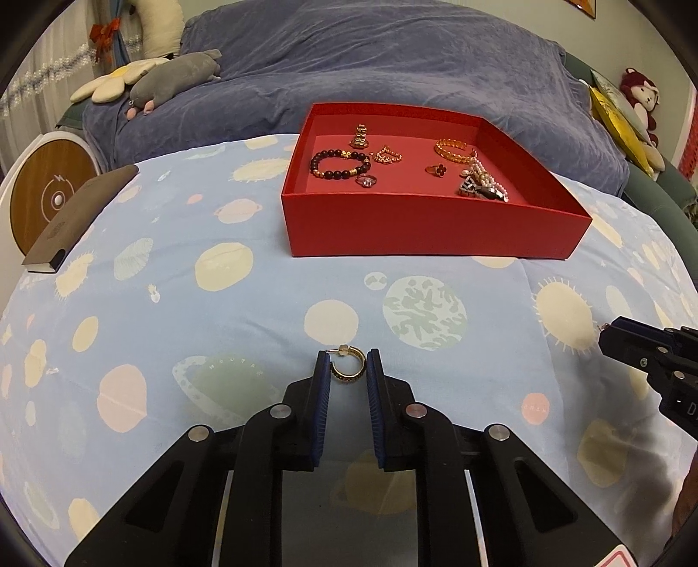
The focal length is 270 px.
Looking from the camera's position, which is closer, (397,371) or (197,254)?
(397,371)

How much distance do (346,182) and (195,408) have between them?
0.726 ft

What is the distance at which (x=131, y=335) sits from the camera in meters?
0.14

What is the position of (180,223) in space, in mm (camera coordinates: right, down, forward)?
(-154, -63, 203)

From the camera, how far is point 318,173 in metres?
0.24

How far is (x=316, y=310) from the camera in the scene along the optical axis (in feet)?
0.51

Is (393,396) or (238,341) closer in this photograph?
(393,396)

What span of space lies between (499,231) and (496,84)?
110.6 centimetres

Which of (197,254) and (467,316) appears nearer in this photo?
(467,316)

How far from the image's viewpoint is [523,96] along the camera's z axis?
28.16 inches

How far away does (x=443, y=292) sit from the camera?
0.537ft

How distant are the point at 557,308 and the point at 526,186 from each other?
0.505 feet

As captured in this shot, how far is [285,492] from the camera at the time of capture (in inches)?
3.68

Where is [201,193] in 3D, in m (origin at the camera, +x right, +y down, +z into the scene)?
(-0.152, -0.102, 0.232)

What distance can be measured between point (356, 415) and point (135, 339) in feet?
0.48

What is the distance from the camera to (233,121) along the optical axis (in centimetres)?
62.8

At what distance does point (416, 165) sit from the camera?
0.884ft

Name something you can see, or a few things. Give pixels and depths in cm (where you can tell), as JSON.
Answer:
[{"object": "red tray", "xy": [432, 235], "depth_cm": 16.7}, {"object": "planet-print cloth", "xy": [227, 305], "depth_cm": 15.4}, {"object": "gold hoop earring", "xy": [348, 369]}]
